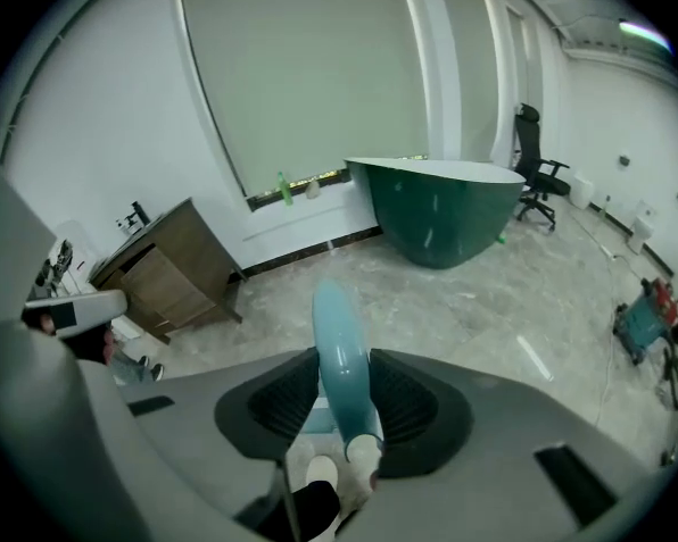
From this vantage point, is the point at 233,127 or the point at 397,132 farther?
the point at 397,132

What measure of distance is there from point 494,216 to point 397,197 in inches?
25.25

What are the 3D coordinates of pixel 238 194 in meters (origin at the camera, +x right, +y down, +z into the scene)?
(-0.730, -0.551, 1.086)

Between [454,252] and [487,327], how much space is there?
17.48 inches

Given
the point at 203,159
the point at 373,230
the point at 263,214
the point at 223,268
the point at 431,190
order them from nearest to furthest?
the point at 431,190 → the point at 203,159 → the point at 223,268 → the point at 263,214 → the point at 373,230

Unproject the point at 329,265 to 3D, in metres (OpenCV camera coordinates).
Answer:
(-0.073, -0.043, 1.296)

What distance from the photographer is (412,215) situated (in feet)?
2.344

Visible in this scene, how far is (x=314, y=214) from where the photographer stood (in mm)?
1203

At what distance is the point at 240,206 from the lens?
1.089 metres

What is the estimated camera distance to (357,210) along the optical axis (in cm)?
126.9

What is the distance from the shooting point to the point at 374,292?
1.019 m

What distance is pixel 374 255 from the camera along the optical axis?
1.273 metres

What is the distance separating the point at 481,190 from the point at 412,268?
0.634 meters

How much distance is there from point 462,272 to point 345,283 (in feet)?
2.554

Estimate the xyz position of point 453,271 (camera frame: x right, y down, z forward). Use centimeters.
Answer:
(74.7, 0.1, 100.2)

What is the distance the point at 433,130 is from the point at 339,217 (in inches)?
44.01

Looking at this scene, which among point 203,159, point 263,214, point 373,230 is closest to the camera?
point 203,159

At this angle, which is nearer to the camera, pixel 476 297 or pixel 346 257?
pixel 476 297

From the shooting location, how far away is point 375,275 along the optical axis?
1.116 metres

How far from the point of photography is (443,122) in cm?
96.3

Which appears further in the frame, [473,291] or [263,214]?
[263,214]

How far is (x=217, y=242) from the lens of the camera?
1.106 metres
